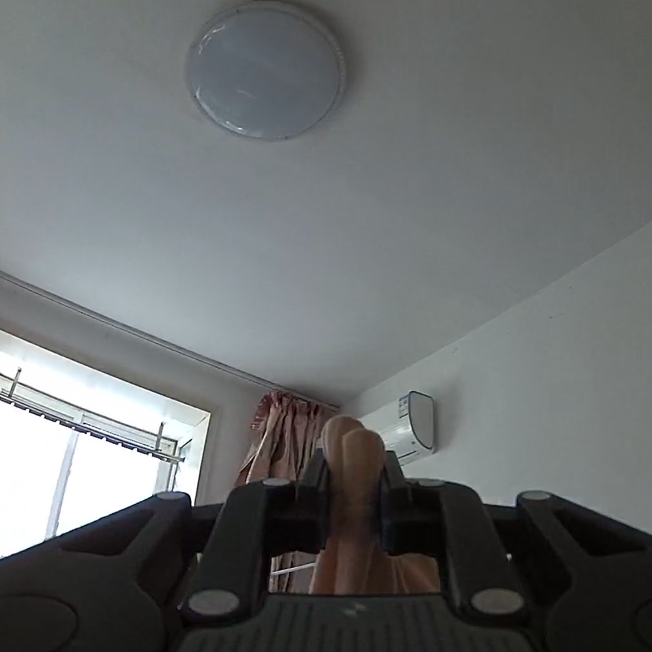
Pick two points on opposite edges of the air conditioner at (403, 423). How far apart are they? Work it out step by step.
True size ≈ 29.9 cm
Endpoints: (391, 401), (422, 456)
Apparent size = √((422 - 391)² + (456 - 401)²) = 63 px
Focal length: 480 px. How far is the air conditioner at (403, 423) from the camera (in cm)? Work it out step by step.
Depth = focal length × true size / apparent size = 480 × 29.9 / 63 = 227.8 cm
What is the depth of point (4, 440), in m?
2.37
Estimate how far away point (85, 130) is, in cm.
144.6
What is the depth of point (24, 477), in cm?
238.3
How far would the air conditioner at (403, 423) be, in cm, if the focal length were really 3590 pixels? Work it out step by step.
Depth = focal length × true size / apparent size = 3590 × 29.9 / 63 = 1703.8 cm
